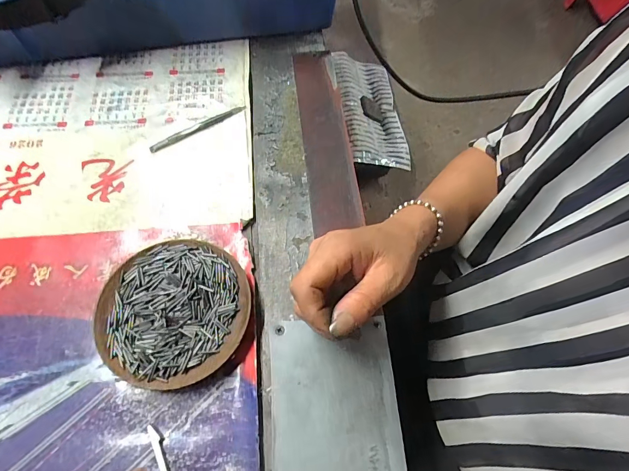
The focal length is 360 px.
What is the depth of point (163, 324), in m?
0.285
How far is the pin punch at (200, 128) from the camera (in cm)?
38.3
